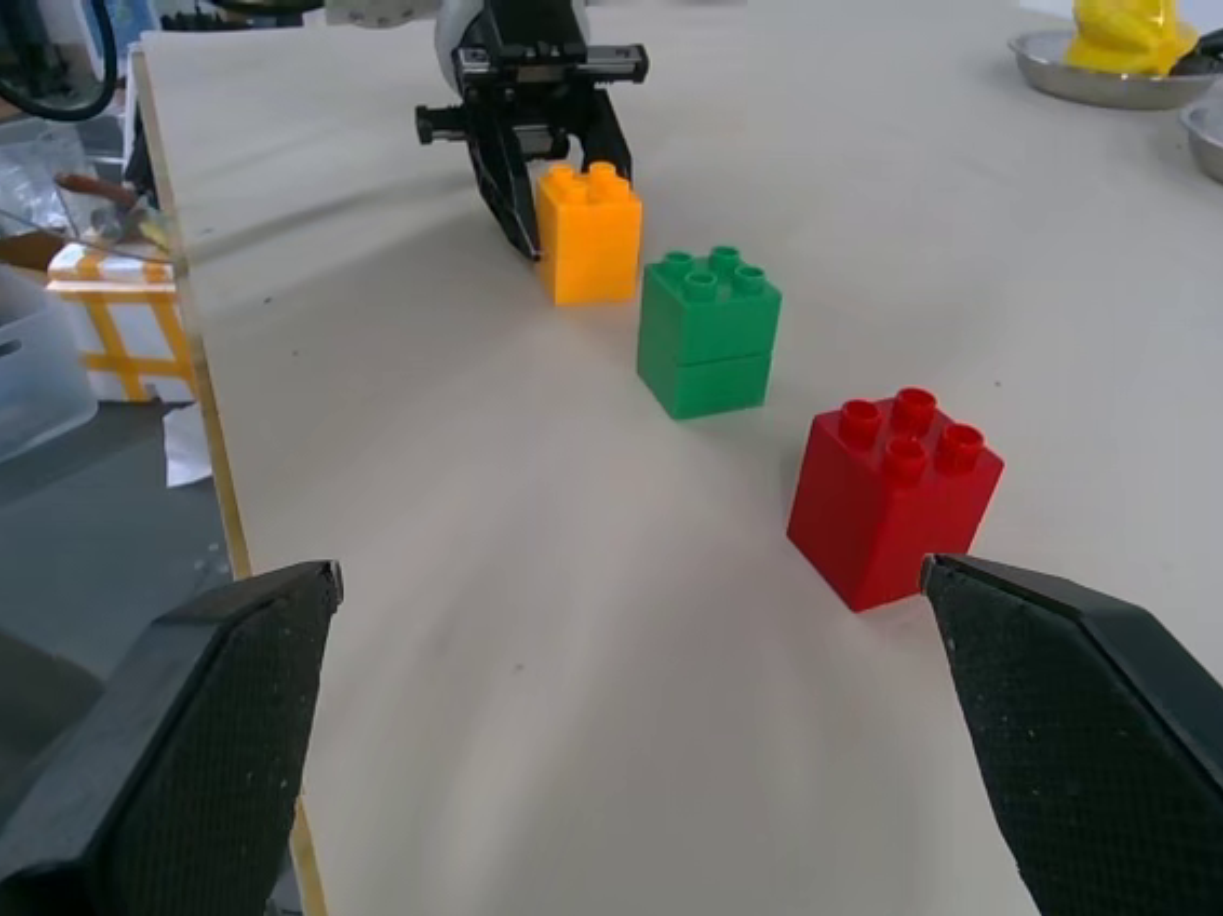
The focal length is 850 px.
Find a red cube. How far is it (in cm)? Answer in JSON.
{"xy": [895, 487], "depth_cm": 18.0}
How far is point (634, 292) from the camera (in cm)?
32.7
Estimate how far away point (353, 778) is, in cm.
16.8
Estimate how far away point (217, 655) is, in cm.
7.1
